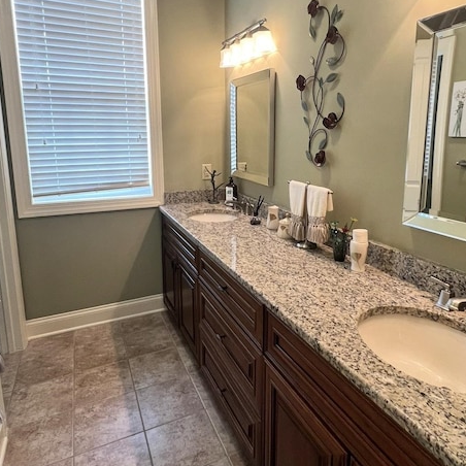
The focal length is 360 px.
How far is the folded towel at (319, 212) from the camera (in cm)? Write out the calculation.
Edge pixels: (319, 186), (319, 246)
Physical size: about 29.8 cm
Apparent size = 246 - 186 = 60 px
Depth = focal length * physical size / apparent size = 360 * 29.8 / 60 = 178.8 cm
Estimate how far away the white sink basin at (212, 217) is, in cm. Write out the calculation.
Edge pixels: (188, 217), (237, 217)
Physical size: about 35.7 cm
Apparent size = 237 - 188 = 49 px
Depth = focal length * physical size / apparent size = 360 * 35.7 / 49 = 262.3 cm
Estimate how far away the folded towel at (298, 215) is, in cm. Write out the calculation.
Edge pixels: (297, 181), (297, 241)
Physical size: about 32.1 cm
Apparent size = 241 - 181 = 60 px
Depth = focal length * physical size / apparent size = 360 * 32.1 / 60 = 192.6 cm
